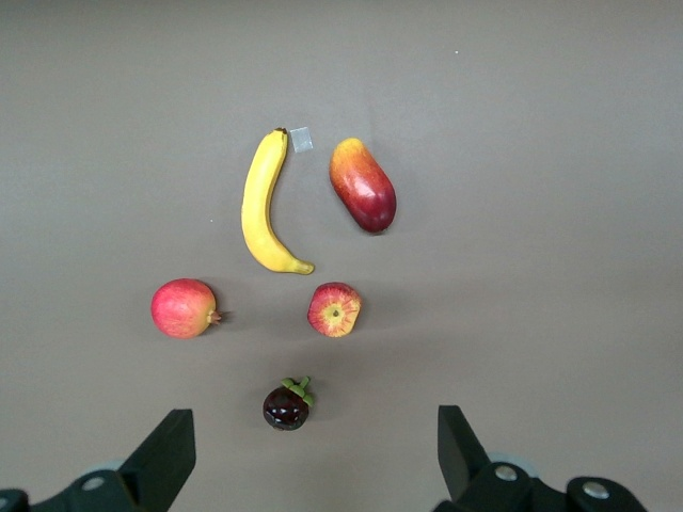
depth of the apple near (335, 309):
51 cm
direct distance the oblong red-and-yellow fruit near (363, 185)–the apple near (335, 309):
16 cm
camera depth of the smooth round red fruit near (185, 309):
51 cm
the long yellow banana near (261, 204) camera distance:
52 cm
distance from camera to the green cap near (299, 390):
55 cm
the smooth round red fruit near (185, 309) → the green cap near (299, 390) length:
18 cm
distance from camera to the spot at pixel (339, 57):
53 cm
the spot at pixel (572, 56) range from camera:
52 cm
